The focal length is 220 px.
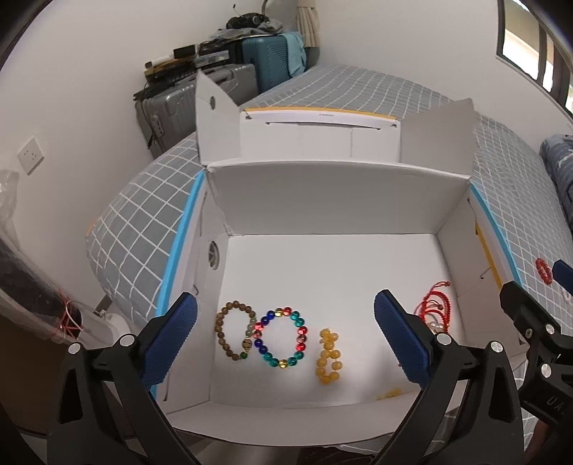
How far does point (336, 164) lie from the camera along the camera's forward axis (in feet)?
0.694

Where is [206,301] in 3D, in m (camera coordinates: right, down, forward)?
(-0.081, 0.069, 0.211)

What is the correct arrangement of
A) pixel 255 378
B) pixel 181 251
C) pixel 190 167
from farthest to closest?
pixel 190 167
pixel 255 378
pixel 181 251

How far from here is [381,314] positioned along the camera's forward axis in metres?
0.098

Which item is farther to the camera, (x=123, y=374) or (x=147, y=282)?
(x=147, y=282)

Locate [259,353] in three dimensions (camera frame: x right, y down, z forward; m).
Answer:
(-0.028, 0.129, 0.215)

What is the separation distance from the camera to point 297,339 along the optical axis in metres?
0.221

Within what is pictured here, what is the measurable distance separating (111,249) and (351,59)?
131.9 cm

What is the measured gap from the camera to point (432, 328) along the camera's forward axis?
211 mm

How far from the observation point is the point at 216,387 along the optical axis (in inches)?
7.51

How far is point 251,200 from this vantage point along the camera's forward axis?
252 millimetres

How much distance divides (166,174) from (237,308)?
1.062 ft

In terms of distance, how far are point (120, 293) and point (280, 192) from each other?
296 millimetres

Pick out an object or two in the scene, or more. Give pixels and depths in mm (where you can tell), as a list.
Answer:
- yellow bead bracelet [327,356]
- multicoloured glass bead bracelet [299,330]
- brown wooden bead bracelet [219,330]
- white open box [337,194]: 243 mm
- wall socket [30,156]

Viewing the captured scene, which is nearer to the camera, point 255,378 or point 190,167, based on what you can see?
point 255,378

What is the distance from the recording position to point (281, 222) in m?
0.284

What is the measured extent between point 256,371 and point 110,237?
1.121 feet

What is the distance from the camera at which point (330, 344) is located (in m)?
0.212
